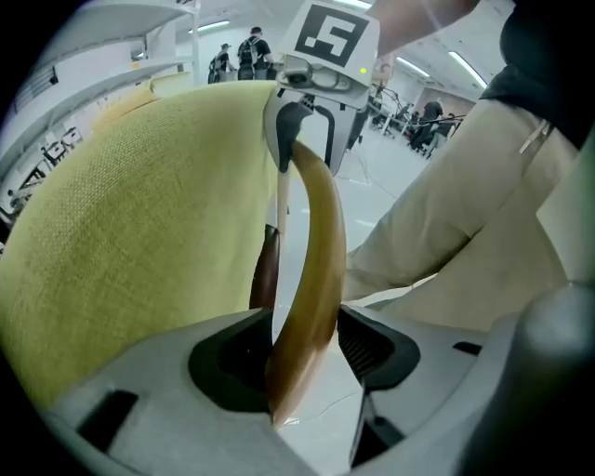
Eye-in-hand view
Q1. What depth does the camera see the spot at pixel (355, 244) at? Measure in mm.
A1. 1028 mm.

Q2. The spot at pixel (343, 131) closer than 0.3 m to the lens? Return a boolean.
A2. True

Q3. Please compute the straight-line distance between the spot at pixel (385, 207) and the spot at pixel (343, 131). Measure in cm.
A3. 147.2 cm.

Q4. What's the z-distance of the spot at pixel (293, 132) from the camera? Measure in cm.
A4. 16.7 cm.

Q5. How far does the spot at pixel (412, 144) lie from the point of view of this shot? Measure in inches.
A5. 130.1 in.

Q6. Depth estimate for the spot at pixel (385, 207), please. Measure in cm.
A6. 134.0 cm.

